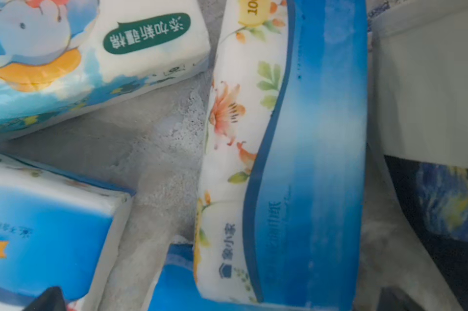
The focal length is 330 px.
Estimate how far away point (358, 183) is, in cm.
14.4
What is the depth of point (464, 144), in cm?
12.4
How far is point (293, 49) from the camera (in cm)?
15.2
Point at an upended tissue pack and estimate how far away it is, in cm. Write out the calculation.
Position in the image: (281, 185)
Edge pixels: (206, 132), (365, 145)
Size in pixels = √((365 − 206)² + (145 − 132)²) = 160 px
Actual size ≈ 7.1 cm
Distance from the camera = focal length × actual size / size in pixels = 330 × 7.1 / 160 = 14.6 cm
